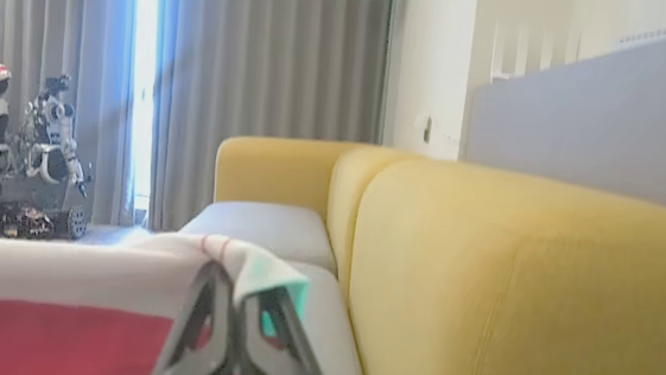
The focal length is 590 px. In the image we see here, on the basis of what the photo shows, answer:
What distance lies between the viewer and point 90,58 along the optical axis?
3793 millimetres

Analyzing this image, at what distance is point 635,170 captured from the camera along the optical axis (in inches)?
36.84

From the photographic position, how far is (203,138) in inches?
152.63

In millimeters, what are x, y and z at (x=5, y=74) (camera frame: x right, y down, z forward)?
(-2126, -753, 3559)

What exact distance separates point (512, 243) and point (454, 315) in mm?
91

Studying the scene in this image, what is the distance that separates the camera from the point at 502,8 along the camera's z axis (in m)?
1.892

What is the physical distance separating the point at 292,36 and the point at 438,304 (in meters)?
3.416

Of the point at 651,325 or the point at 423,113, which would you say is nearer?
the point at 651,325

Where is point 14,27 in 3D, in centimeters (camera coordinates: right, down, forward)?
(-215.8, -110.3, 374.6)

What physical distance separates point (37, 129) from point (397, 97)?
2163 millimetres

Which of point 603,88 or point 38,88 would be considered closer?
point 603,88

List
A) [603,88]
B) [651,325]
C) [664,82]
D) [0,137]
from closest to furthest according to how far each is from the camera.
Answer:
[651,325] < [664,82] < [603,88] < [0,137]

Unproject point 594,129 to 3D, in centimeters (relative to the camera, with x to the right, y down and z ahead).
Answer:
(44.0, -9.6, 109.4)

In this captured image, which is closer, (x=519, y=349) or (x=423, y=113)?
(x=519, y=349)

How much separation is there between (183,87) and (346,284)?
2.616m

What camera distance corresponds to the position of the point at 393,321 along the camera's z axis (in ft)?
2.912

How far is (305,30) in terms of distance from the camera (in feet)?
12.722

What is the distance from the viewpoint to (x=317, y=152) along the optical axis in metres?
2.995

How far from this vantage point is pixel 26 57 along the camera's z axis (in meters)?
3.757

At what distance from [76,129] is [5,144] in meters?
0.474

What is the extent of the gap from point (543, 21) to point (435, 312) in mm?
1455

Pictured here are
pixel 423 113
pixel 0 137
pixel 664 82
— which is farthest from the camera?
pixel 0 137

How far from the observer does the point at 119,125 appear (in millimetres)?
3821
